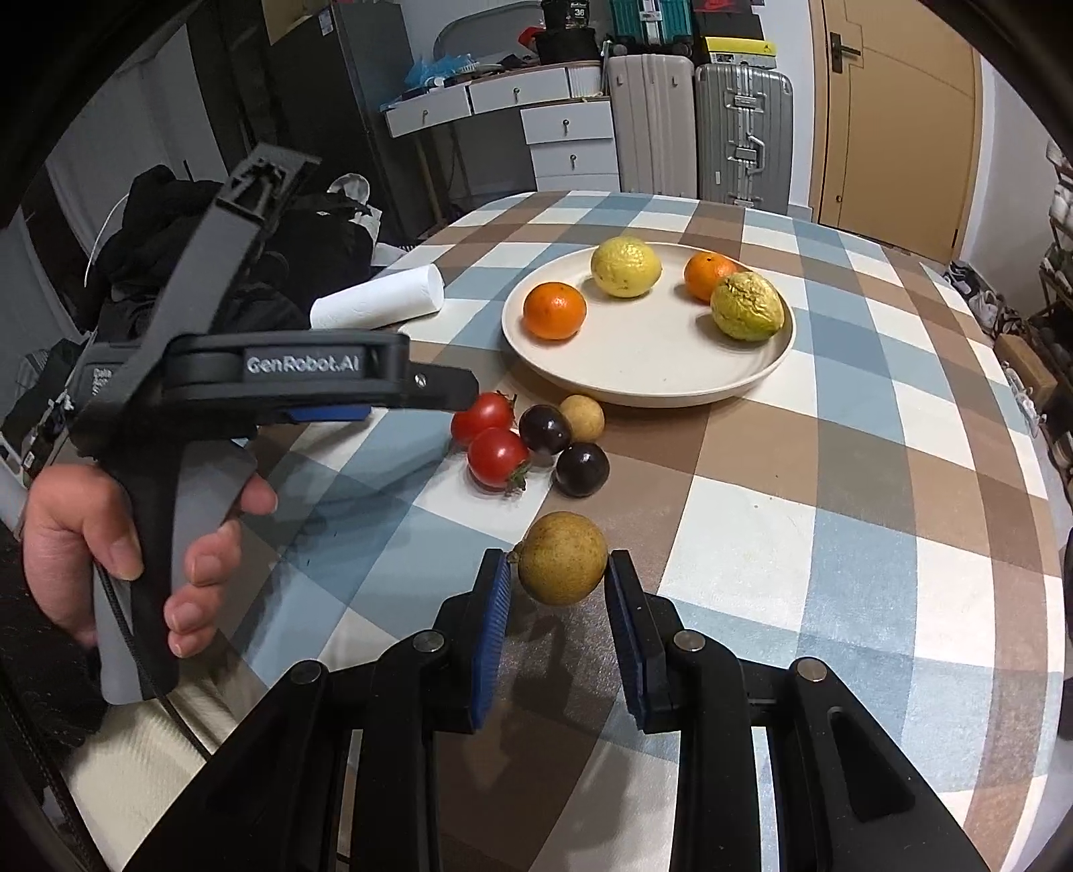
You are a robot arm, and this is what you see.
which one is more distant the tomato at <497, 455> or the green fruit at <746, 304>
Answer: The green fruit.
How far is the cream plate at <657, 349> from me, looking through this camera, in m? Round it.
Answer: About 0.26 metres.
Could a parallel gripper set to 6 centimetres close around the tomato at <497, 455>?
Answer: Yep.
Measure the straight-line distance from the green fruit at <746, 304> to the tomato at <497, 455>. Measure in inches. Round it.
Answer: About 7 inches.
